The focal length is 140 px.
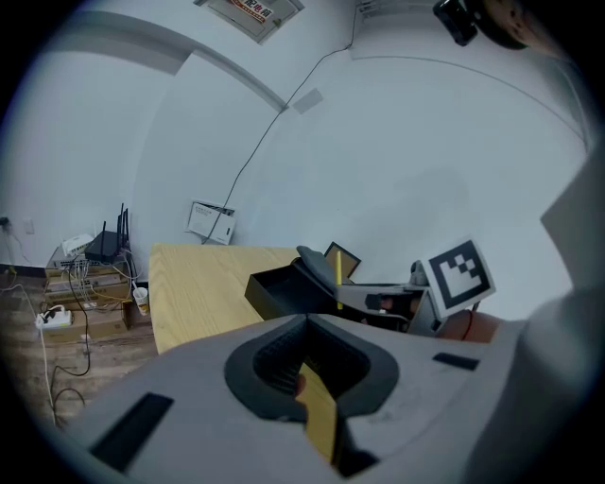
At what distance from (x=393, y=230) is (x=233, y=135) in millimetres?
964

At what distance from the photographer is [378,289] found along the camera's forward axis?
0.495 feet

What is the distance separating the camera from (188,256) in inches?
11.06

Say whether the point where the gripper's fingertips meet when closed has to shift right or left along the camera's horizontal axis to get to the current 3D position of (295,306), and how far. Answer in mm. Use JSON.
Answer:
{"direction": "left", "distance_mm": 26}

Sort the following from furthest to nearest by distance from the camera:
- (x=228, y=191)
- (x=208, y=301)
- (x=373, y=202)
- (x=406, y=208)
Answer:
(x=228, y=191)
(x=373, y=202)
(x=406, y=208)
(x=208, y=301)

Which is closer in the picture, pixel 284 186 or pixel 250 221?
pixel 284 186

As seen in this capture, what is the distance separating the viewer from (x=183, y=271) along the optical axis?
9.38 inches

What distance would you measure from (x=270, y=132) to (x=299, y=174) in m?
0.41

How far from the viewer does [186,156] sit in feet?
1.85

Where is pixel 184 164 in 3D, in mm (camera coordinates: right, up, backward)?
(-634, 421, -580)

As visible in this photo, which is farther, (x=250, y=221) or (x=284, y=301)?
(x=250, y=221)

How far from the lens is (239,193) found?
90.6cm

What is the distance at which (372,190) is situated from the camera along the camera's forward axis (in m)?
0.54

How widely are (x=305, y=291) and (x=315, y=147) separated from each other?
0.74 m

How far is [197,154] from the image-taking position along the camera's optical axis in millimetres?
598

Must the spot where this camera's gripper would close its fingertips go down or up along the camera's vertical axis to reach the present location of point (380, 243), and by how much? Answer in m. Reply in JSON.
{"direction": "up", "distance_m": 0.048}

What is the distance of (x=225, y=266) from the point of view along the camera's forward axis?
324mm

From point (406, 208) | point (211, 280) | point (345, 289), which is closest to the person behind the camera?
point (345, 289)

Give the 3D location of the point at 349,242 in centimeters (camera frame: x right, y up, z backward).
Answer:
(19.8, -0.2, -59.3)

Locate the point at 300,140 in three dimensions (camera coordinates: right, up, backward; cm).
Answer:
(-1.7, 62.1, -76.2)

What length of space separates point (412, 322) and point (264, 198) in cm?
92.6

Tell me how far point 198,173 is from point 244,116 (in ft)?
1.39

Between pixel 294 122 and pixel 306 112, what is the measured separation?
0.342 feet

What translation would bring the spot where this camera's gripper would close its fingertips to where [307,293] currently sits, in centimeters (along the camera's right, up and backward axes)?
(0.3, -7.0, -22.0)

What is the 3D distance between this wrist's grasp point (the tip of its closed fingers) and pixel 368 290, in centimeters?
8.6

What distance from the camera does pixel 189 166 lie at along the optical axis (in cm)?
60.5
